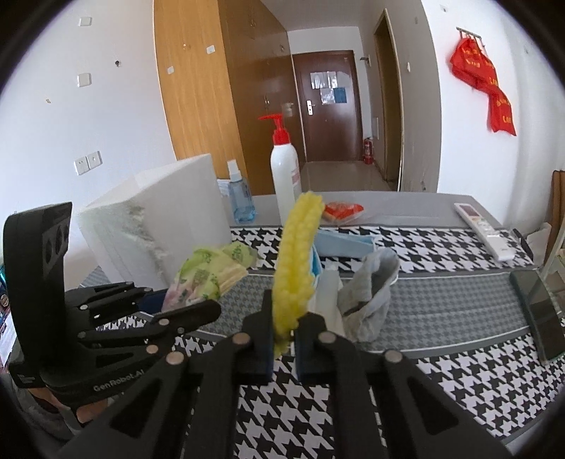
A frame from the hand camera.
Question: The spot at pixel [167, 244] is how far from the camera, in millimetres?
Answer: 219 millimetres

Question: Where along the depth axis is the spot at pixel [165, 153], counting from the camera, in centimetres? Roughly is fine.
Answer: 136 centimetres

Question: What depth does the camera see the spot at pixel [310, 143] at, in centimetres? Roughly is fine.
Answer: 352 centimetres

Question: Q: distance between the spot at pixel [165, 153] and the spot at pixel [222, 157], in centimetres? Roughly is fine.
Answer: 46 centimetres

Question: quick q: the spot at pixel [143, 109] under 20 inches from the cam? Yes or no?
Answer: No

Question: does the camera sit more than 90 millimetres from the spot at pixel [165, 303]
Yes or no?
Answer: Yes

